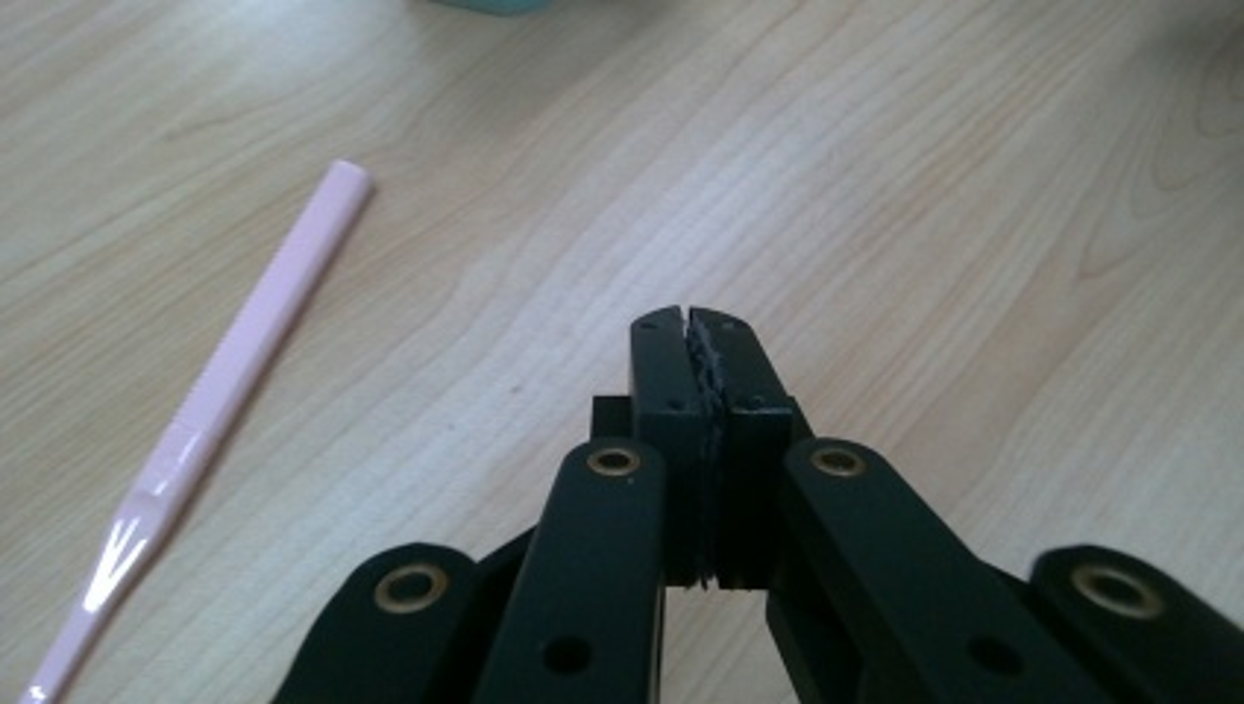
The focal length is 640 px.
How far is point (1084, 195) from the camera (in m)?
0.204
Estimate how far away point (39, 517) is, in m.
0.158
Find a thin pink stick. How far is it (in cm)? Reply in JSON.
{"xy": [233, 397], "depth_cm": 16.9}
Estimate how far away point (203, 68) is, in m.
0.198
